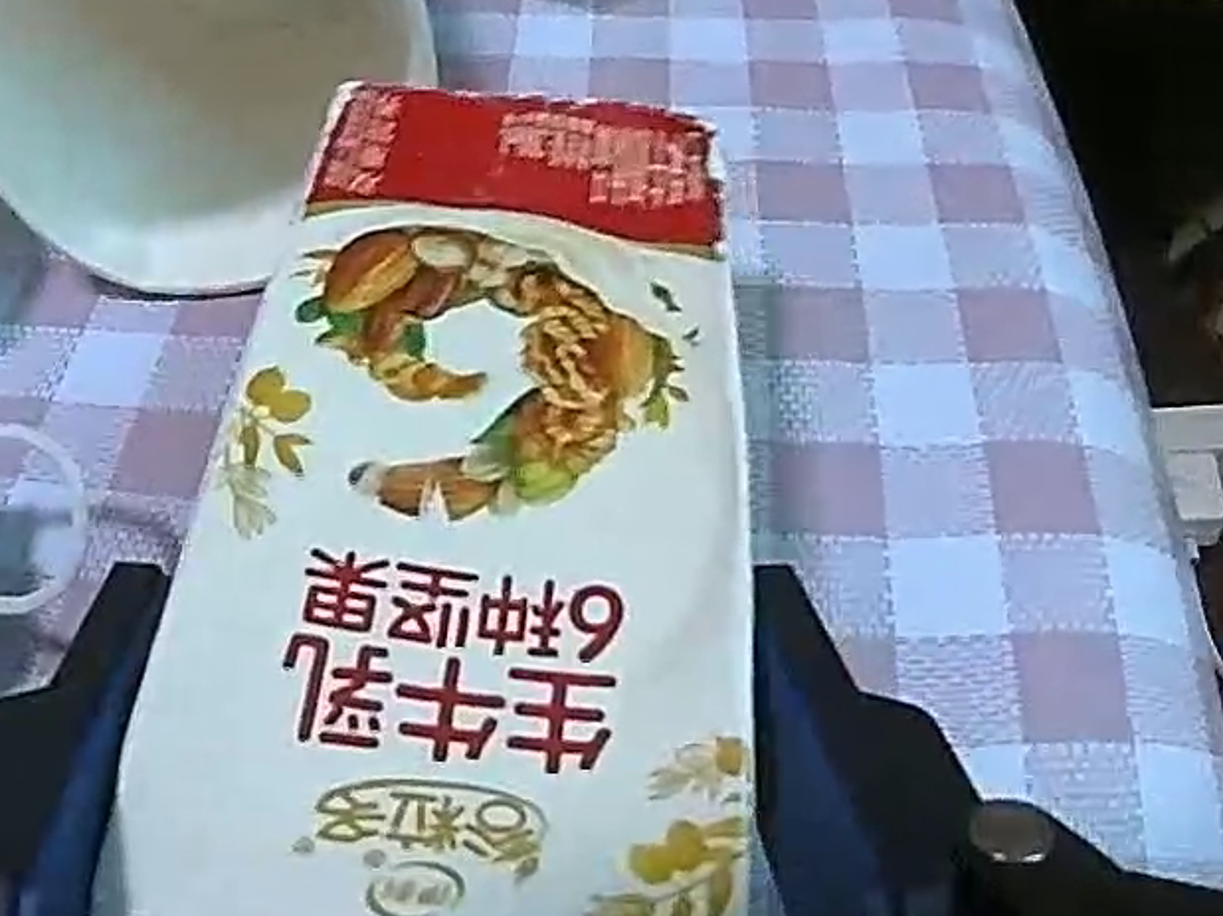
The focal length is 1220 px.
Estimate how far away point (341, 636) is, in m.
0.10
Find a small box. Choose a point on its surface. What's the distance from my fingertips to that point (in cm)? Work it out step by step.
Where the fingertips would meet: at (454, 613), depth ≈ 12.9 cm
Small box: at (436, 748), depth ≈ 9.2 cm
Ahead = object depth - fingertip depth = 9.2 - 12.9 = -3.7 cm
Right of the fingertips ≈ -0.2 cm
Down from the fingertips ≈ 0.1 cm
Distance = √(ahead² + right² + down²) = √((-3.7)² + (-0.2)² + 0.1²) = 3.7 cm
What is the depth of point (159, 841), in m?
0.09
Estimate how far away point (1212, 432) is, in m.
0.59
